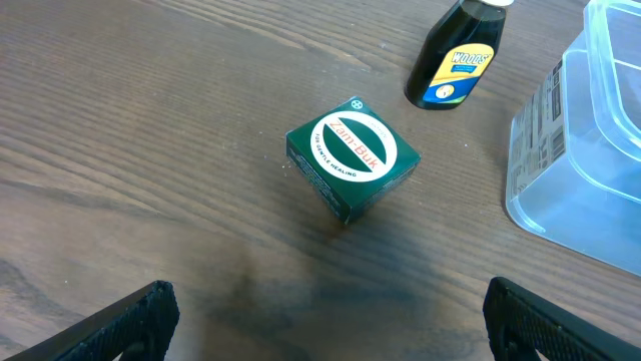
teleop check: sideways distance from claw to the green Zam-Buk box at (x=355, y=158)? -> Right: 0.8 inches.
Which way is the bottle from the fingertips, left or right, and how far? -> Right: 3.7 inches.
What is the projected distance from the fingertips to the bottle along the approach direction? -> 6.6 inches.
